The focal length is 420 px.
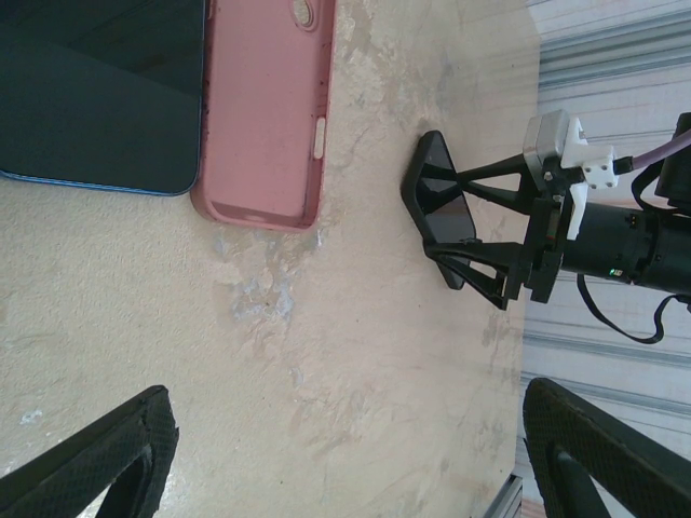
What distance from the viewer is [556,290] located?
717mm

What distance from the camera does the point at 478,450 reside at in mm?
517

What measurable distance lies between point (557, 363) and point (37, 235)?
2.523ft

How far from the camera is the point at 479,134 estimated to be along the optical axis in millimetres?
461

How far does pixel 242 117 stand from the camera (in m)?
0.189

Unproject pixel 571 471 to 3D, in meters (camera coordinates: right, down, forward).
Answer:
(0.043, 0.040, 0.078)

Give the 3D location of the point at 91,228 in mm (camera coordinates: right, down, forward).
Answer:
(-85, -10, 142)

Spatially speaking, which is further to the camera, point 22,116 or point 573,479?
point 22,116

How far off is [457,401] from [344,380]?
224 mm

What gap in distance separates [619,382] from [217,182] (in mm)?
729

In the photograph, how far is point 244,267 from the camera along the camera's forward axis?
7.81 inches

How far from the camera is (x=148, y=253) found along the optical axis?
15.9 cm

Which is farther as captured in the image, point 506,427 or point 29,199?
point 506,427

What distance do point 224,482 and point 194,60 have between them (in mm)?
185

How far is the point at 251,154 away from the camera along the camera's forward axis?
0.640 feet

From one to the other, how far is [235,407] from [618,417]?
27.54 inches

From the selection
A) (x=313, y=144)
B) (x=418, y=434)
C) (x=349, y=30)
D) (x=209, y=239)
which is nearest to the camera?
(x=209, y=239)

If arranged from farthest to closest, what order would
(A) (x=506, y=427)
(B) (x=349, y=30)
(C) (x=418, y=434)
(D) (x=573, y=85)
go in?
(D) (x=573, y=85) > (A) (x=506, y=427) > (C) (x=418, y=434) > (B) (x=349, y=30)

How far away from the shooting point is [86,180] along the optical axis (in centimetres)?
13.4

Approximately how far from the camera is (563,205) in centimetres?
31.2

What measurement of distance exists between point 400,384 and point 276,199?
196 mm

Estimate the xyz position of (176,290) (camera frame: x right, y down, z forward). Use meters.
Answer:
(-0.067, 0.014, 0.170)

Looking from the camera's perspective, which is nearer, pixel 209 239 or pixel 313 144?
pixel 209 239
